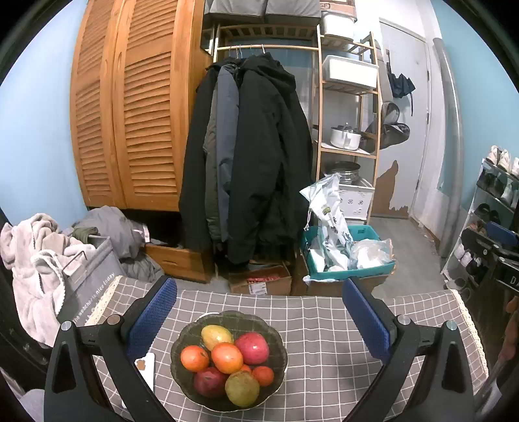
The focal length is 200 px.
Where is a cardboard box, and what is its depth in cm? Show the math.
Location: (272, 280)
Edge pixels: (229, 280), (291, 280)
Size in the image = 291 - 229 = 62 px
Actual size: about 28.3 cm
Distance = focal length * actual size / size in the image = 200 * 28.3 / 62 = 91.3 cm
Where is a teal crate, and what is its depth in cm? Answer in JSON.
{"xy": [359, 232], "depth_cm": 84.5}
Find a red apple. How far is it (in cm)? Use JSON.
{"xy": [253, 346], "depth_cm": 32.8}
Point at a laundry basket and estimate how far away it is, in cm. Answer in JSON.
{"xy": [107, 268], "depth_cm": 47.7}
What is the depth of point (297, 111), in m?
0.833
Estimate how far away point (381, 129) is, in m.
0.752
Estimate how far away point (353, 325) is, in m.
0.414
